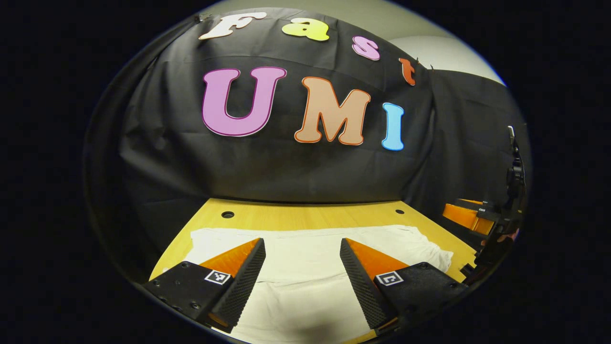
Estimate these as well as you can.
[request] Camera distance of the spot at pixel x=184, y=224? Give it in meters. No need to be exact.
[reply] 0.53m.
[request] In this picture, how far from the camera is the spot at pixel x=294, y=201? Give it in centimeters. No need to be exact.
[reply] 65cm.
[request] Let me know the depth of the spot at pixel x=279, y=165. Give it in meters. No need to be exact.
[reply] 0.56m.
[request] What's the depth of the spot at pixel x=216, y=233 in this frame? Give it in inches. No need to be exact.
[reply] 15in.
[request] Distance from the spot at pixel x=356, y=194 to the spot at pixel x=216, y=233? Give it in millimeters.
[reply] 604mm.
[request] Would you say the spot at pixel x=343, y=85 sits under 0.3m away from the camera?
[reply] Nope.
